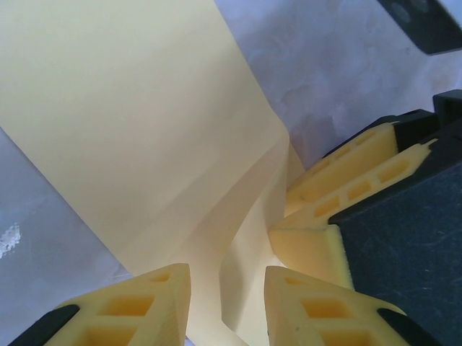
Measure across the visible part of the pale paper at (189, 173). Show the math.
Actual size: about 10.4 cm
Endpoints: (42, 173), (284, 173)
Size in the image = 284 - 42 = 242 px
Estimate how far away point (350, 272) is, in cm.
8.0
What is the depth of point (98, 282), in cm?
11.2
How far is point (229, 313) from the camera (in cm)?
13.5
